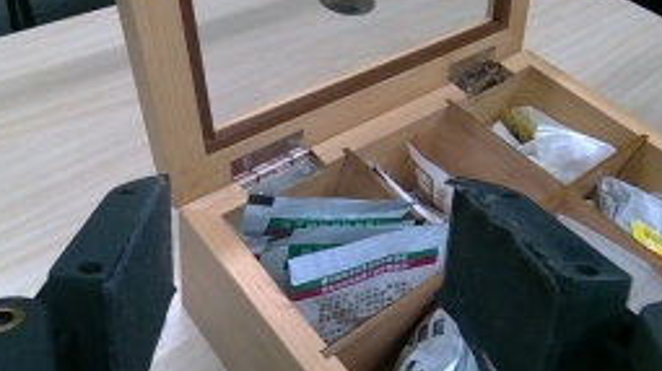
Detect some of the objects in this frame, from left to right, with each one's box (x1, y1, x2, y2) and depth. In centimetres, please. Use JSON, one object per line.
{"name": "tea bag packet", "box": [239, 195, 410, 239], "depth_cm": 21.3}
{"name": "tea bag packet", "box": [260, 223, 405, 296], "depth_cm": 21.5}
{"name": "tea bag packet", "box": [288, 223, 449, 342], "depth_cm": 20.3}
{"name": "tea bag packet", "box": [408, 145, 454, 215], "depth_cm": 26.6}
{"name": "tea bag packet", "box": [501, 106, 615, 184], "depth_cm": 27.3}

